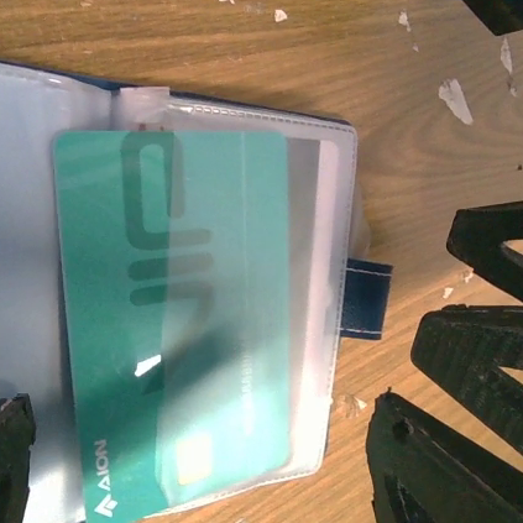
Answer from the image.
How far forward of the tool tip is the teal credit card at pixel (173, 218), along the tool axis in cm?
2.6 cm

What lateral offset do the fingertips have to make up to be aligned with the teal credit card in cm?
0.5 cm to the left

